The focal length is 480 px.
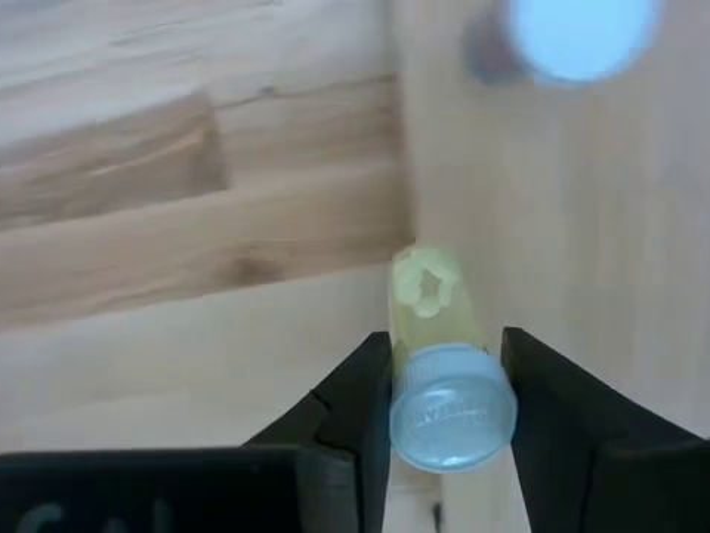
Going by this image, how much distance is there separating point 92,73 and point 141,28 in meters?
0.026

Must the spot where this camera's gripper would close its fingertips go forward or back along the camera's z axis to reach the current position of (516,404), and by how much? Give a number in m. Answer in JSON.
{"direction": "back", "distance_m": 0.026}

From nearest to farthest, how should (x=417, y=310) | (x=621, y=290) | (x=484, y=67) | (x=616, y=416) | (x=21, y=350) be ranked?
1. (x=616, y=416)
2. (x=417, y=310)
3. (x=484, y=67)
4. (x=621, y=290)
5. (x=21, y=350)

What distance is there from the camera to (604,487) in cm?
5.4

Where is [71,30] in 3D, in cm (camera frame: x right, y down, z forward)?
(-10.5, -8.8, 18.7)

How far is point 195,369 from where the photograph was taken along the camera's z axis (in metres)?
0.233

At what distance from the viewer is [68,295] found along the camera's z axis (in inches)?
8.73

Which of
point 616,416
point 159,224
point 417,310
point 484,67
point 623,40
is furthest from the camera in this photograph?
point 159,224

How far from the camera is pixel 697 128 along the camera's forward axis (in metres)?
0.148

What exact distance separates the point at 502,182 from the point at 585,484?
113 mm

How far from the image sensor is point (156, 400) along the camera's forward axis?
0.238 metres

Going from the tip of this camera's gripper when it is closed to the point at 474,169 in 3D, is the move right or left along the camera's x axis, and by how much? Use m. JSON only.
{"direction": "right", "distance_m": 0.019}

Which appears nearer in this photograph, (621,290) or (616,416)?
(616,416)

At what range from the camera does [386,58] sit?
0.186 meters

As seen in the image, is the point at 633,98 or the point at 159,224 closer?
the point at 633,98

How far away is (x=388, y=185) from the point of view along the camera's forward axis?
0.665 ft

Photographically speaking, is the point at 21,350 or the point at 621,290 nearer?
the point at 621,290

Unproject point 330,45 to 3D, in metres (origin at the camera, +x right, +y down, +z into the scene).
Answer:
(-0.009, -0.085, 0.186)

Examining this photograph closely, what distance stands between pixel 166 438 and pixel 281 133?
0.161 meters

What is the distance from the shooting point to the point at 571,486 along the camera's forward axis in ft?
0.205

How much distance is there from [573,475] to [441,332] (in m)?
0.038

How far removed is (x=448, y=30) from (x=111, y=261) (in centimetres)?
16.7

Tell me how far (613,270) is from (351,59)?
0.126 m

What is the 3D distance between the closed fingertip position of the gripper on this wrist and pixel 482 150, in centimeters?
7.6

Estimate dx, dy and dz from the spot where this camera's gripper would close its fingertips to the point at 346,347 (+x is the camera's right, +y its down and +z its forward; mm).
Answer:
(-23, 18, 120)

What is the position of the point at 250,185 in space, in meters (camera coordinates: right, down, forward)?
(-0.043, -0.034, 0.204)

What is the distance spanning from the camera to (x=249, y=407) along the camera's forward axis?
0.785 ft
